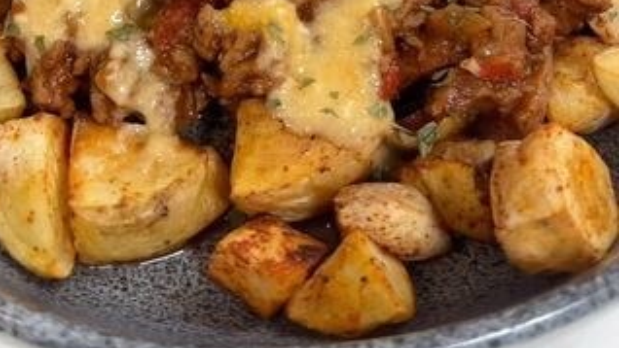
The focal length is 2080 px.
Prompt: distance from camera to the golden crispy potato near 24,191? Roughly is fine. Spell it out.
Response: Fifty-two centimetres

